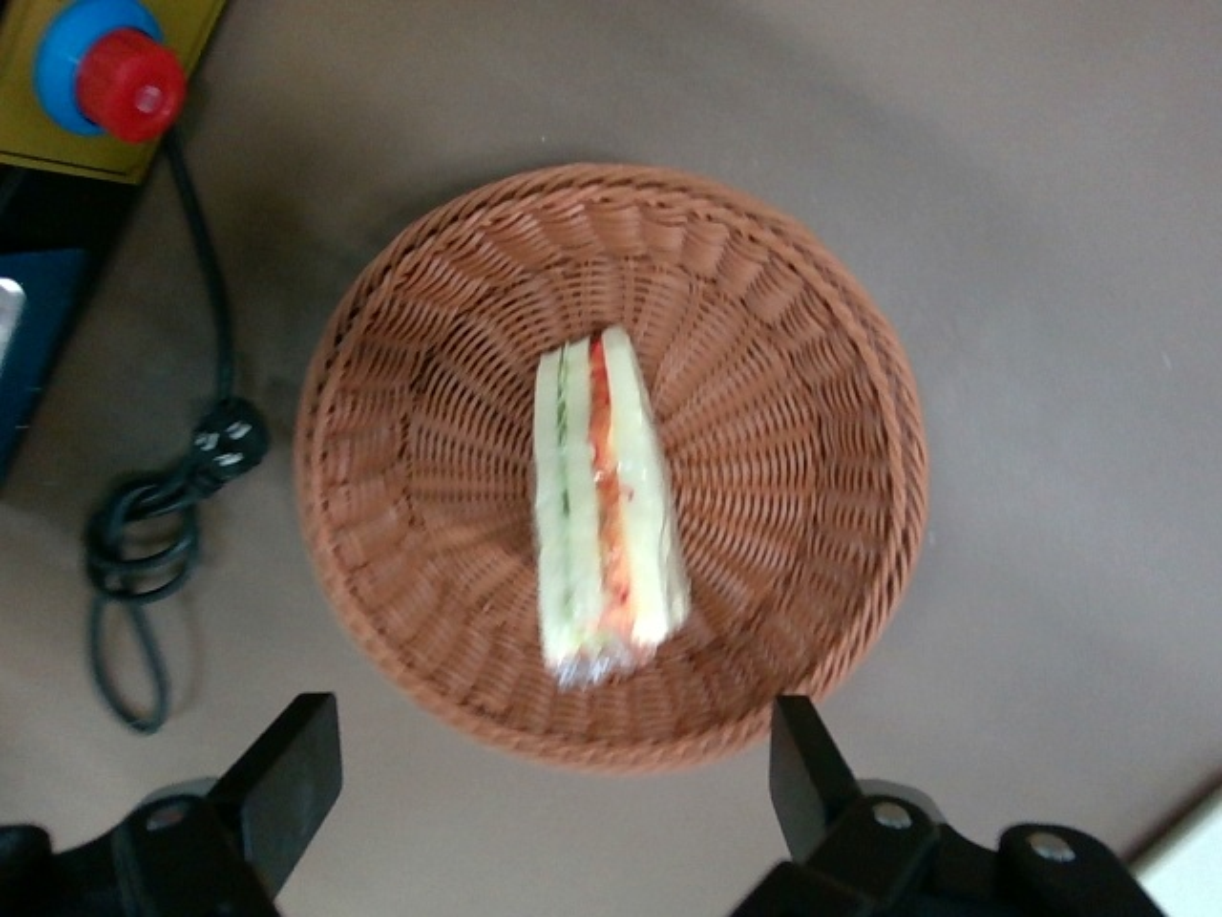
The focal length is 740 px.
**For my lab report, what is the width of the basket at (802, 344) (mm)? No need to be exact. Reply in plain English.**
That'd be about 290 millimetres.

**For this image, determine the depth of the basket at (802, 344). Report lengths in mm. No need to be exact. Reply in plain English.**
That's 351 millimetres.

